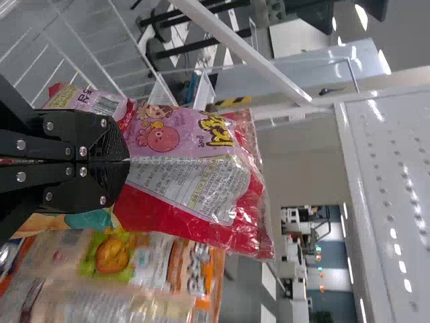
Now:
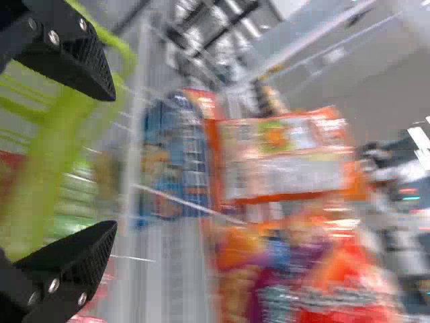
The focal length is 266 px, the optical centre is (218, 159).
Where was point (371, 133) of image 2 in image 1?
[303, 197]
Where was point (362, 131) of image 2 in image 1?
[296, 192]
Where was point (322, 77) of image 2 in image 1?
[278, 130]
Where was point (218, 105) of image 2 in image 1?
hidden
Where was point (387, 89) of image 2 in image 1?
[330, 165]
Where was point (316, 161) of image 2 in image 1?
[157, 311]
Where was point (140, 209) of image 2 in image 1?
out of view
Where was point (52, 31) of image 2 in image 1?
on the gripper
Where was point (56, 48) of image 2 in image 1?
on the gripper
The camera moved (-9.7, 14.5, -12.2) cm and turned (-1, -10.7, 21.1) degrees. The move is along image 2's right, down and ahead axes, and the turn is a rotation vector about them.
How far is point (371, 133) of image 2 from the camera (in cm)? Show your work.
In image 1: (303, 197)
Lens distortion: small
With the camera's turn undone = (303, 197) rotated by (1, 10.7, -21.1) degrees = (369, 150)
Parallax in y = 150 - 133 = 17 px
Pixels from centre = 150 - 159 = -9 px
Depth = (focal length * move down - pixels from centre * move ahead) / parallax = (266 * 14.5 - (-9) * (-12.2)) / 17 = (3857 - 109.8) / 17 = 3747.2 / 17 = 220.4 cm
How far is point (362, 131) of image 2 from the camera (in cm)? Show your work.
In image 1: (296, 192)
Lens distortion: small
With the camera's turn undone = (296, 192) rotated by (1, 10.7, -21.1) degrees = (359, 148)
Parallax in y = 148 - 131 = 17 px
Pixels from centre = 148 - 159 = -11 px
Depth = (focal length * move down - pixels from centre * move ahead) / parallax = (266 * 14.5 - (-11) * (-12.2)) / 17 = (3857 - 134.2) / 17 = 3722.8 / 17 = 219.0 cm
